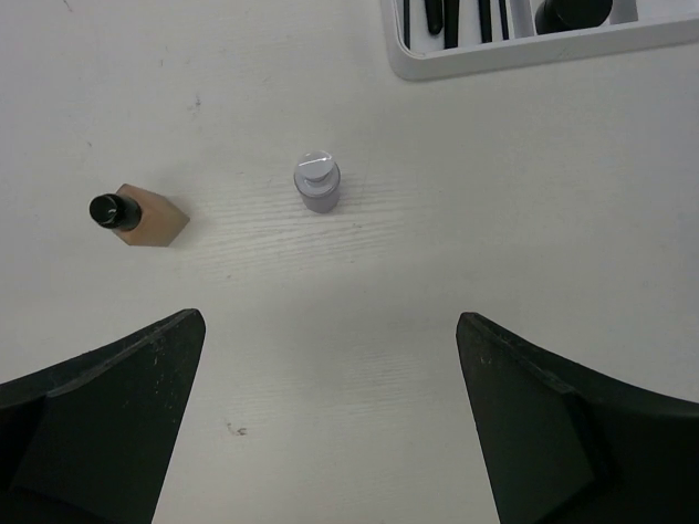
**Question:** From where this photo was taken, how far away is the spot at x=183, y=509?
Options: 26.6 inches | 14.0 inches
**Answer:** 14.0 inches

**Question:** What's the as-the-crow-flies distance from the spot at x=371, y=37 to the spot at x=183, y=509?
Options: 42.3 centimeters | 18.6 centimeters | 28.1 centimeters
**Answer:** 42.3 centimeters

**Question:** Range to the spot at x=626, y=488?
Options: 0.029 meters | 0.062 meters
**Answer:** 0.062 meters

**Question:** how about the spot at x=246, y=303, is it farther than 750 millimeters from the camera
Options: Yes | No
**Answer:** No

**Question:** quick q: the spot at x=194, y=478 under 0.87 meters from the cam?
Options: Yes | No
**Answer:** Yes

